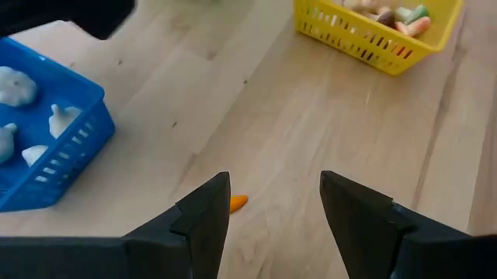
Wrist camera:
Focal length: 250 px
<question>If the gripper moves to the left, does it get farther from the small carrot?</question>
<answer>No</answer>
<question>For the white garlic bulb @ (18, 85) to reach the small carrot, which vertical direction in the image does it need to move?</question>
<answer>Down</answer>
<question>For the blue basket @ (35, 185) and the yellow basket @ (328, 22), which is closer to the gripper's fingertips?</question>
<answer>The blue basket</answer>
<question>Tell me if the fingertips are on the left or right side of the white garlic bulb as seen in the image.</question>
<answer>Right</answer>
